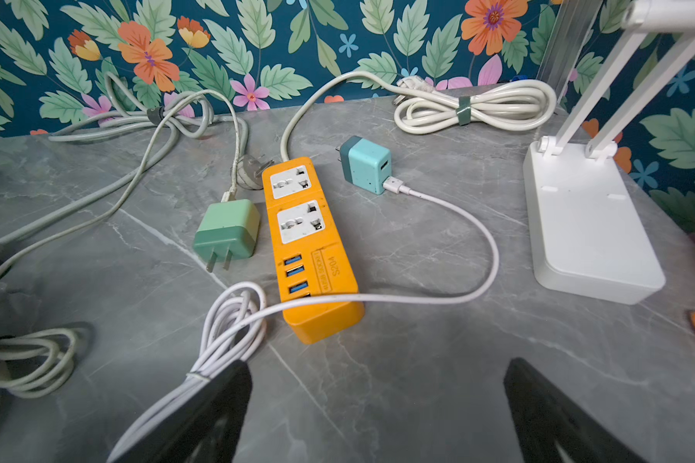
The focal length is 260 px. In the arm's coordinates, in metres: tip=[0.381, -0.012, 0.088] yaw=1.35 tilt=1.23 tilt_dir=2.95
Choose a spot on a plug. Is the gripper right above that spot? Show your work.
Plug: at (226, 237)
Where the gripper would land: (384, 416)
Error right in the picture: about -0.125 m
Error up in the picture: about 0.111 m
Picture right, in the arm's axes = (cos(yaw), sin(yaw)) = (cos(1.35), sin(1.35)) = (0.219, 0.976)
Picture up, in the arm's axes = (-sin(yaw), cos(yaw)) = (-0.976, 0.219)
Move = error right * picture right + error up * picture up = -0.125 * (0.219, 0.976) + 0.111 * (-0.976, 0.219) = (-0.136, -0.098) m
New position = tip + move = (0.381, -0.012) + (-0.136, -0.098) = (0.245, -0.110) m
Distance to move = sqrt((-0.136)^2 + (-0.098)^2) = 0.168 m
Lined up (within 0.02 m)? 0.168 >= 0.02, so no
